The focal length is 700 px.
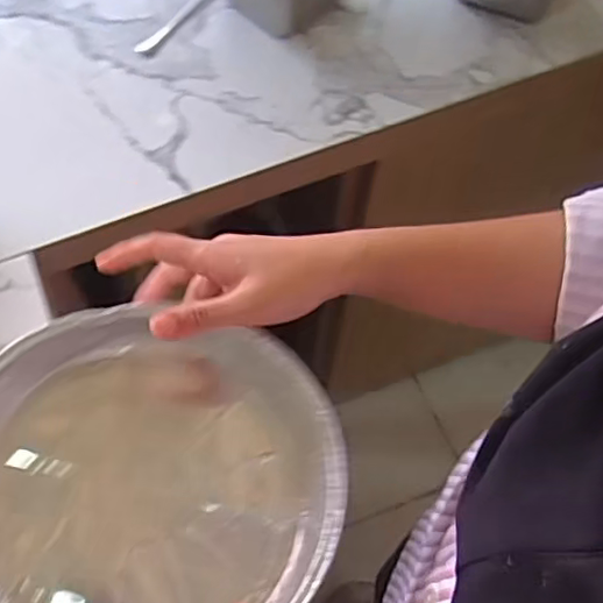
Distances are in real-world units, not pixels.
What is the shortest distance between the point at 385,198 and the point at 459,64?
0.209m

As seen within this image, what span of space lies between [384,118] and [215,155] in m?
0.151

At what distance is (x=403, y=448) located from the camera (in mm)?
1297

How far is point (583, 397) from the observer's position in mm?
261

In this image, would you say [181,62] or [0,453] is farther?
[181,62]

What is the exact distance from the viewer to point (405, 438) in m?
1.301

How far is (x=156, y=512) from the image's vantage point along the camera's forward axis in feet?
1.349

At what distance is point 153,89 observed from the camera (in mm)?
653

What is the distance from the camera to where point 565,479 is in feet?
0.805

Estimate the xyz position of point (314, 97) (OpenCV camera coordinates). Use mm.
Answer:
(9, -179, 647)

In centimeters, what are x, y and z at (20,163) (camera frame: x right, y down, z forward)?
(-24.9, -12.1, 60.4)

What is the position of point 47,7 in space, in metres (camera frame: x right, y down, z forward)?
(-0.255, -0.290, 0.700)

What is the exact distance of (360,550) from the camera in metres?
1.212

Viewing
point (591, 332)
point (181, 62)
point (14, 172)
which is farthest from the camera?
point (181, 62)

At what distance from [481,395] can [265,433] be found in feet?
3.050

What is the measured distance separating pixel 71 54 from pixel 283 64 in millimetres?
202

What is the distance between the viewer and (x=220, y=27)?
2.250 ft

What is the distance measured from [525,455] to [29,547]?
0.922 feet

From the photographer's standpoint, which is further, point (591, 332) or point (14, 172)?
point (14, 172)

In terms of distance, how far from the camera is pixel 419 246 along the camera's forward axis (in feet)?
1.449

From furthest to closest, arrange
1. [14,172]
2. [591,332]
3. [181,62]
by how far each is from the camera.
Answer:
[181,62] > [14,172] > [591,332]

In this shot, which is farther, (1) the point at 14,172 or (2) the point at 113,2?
(2) the point at 113,2

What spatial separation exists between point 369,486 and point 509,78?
81.3 centimetres
